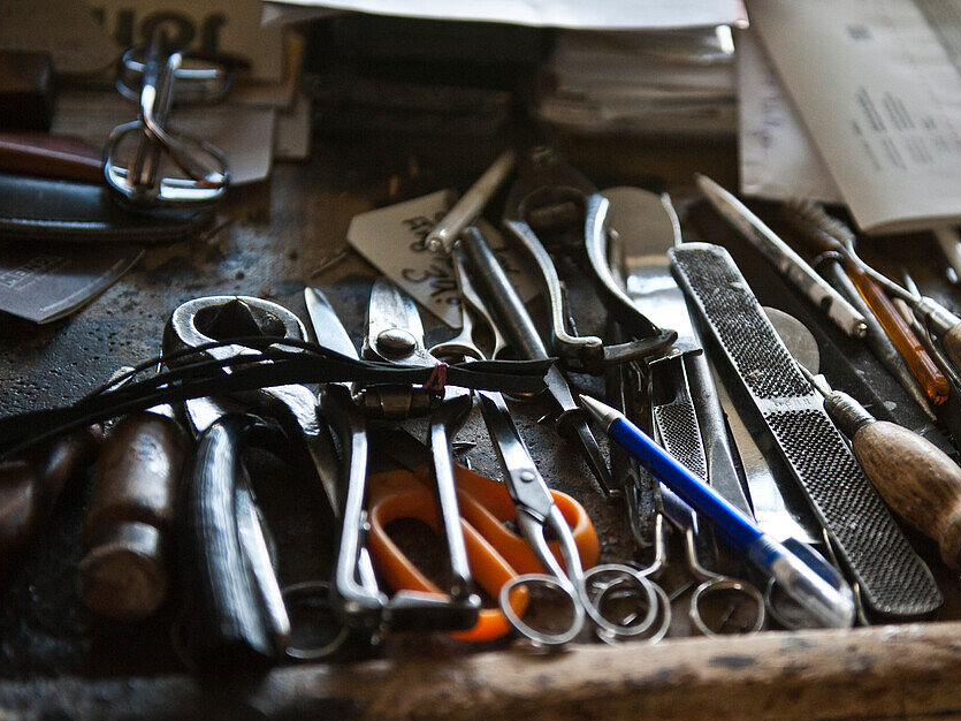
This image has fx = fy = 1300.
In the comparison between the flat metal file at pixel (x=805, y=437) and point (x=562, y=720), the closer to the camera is point (x=562, y=720).
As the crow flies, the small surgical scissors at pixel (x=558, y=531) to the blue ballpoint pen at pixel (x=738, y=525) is 6.6 centimetres.
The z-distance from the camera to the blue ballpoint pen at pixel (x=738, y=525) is 47.9 centimetres.
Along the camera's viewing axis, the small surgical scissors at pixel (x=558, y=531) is 46.9 centimetres out.
